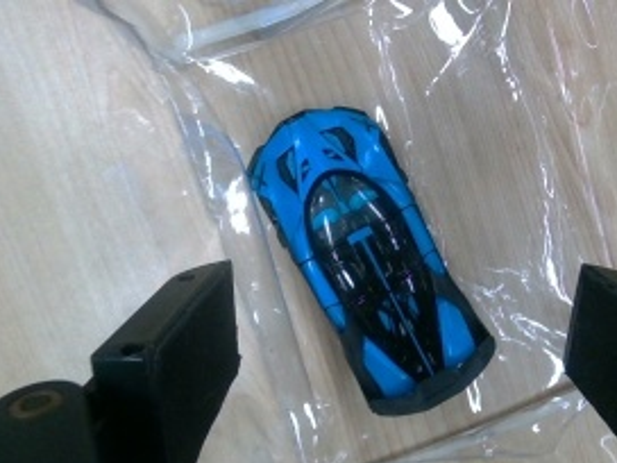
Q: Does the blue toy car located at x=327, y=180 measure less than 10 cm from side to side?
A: Yep.
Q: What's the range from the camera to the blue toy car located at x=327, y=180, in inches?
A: Roughly 9.0 in.
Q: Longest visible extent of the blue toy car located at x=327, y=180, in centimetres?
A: Roughly 15.0 cm.
